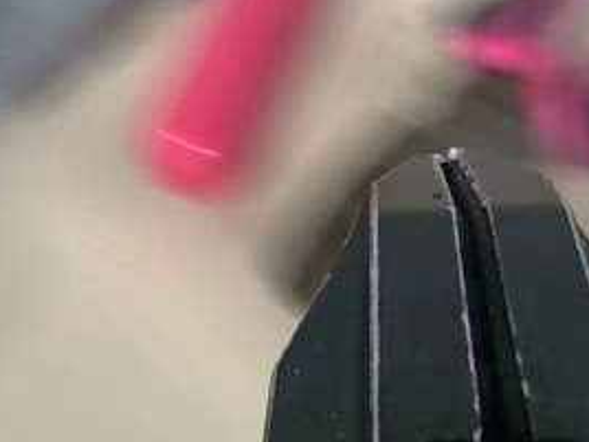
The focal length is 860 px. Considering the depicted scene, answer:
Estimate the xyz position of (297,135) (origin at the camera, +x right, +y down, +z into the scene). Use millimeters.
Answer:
(1, -18, 184)

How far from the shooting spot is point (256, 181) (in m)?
0.179

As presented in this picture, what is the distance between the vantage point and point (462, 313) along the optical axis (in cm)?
6.5

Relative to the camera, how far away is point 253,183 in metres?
0.179

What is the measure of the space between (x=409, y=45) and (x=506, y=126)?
0.032m

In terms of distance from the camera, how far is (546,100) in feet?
0.540

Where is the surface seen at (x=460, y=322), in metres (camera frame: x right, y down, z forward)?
(0.012, 0.007, 0.065)

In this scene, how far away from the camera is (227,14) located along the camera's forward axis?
184 millimetres

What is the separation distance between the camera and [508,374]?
0.062 m

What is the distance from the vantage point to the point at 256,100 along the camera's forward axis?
17.8cm

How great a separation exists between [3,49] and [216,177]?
0.194ft

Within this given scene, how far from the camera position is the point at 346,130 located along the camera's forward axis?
183 mm

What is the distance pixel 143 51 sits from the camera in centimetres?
19.5

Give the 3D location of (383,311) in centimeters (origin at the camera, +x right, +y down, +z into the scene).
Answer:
(0.7, 0.7, 6.6)

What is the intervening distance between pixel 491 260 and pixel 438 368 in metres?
0.012
